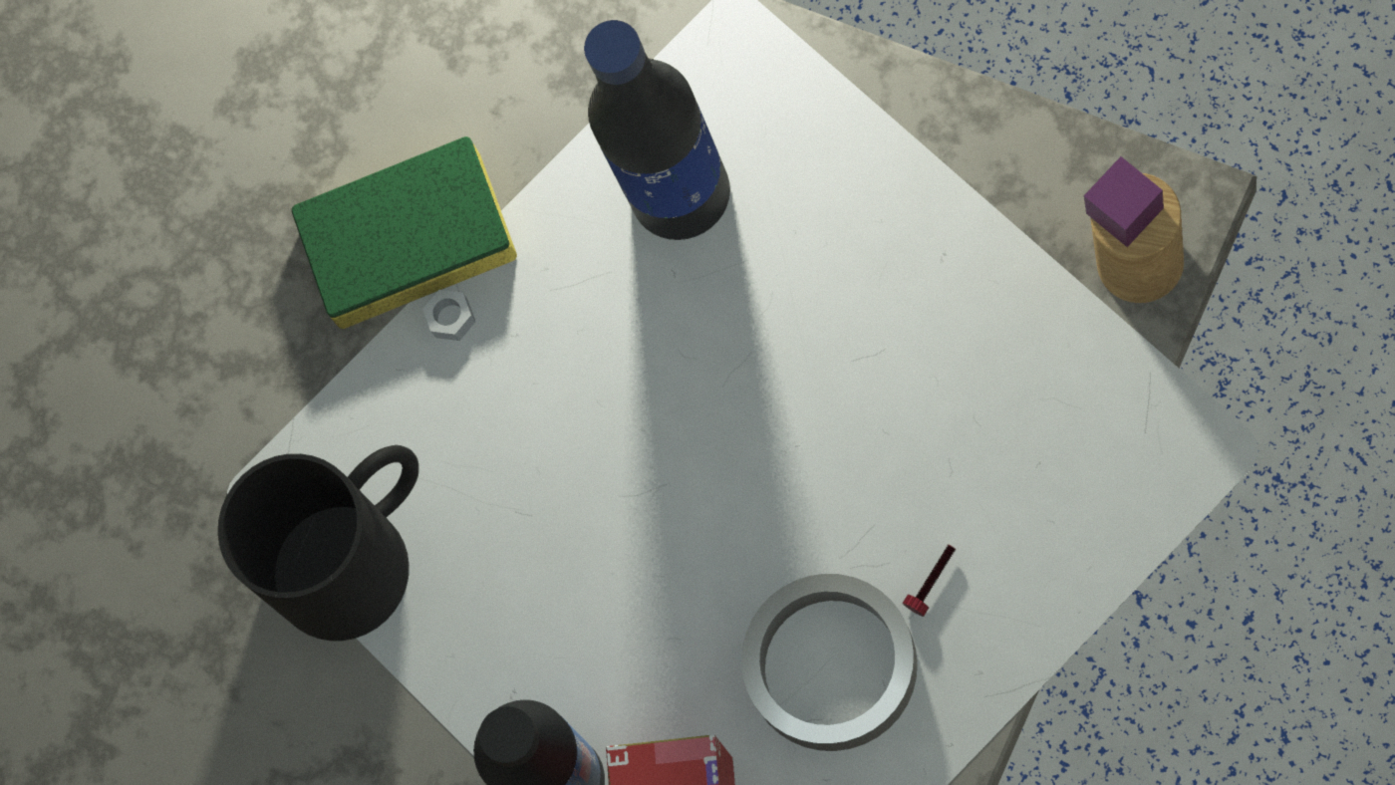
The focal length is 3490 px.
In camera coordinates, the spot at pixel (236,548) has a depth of 1.95 m.
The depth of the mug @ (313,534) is 2.03 m.
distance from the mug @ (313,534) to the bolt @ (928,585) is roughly 0.36 m
